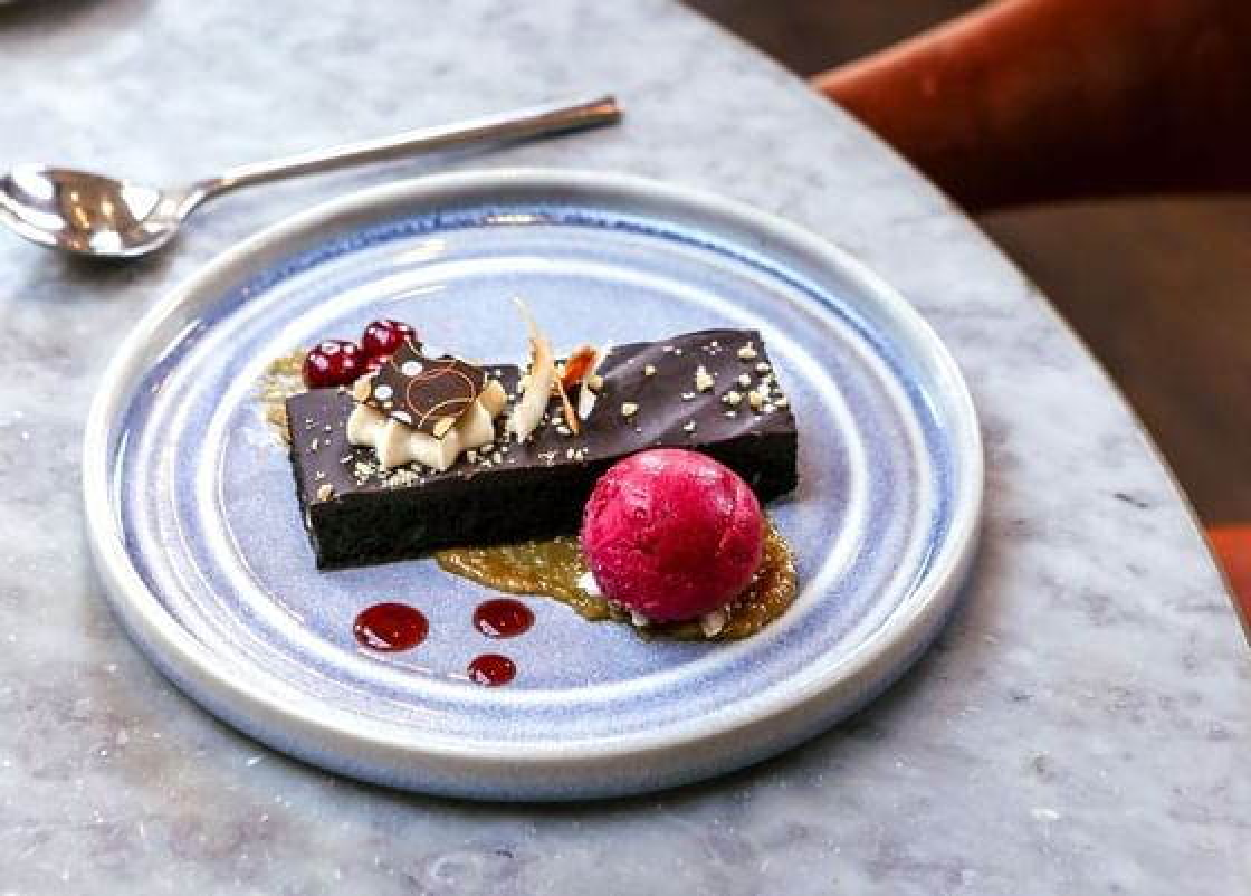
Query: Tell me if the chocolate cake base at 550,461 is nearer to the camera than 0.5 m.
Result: No.
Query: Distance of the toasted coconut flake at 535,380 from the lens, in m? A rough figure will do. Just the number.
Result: 0.68
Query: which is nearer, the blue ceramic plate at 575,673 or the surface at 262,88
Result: blue ceramic plate at 575,673
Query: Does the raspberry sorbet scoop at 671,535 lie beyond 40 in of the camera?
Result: No.
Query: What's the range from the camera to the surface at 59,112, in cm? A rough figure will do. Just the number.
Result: 84
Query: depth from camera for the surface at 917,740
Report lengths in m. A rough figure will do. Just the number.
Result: 0.63
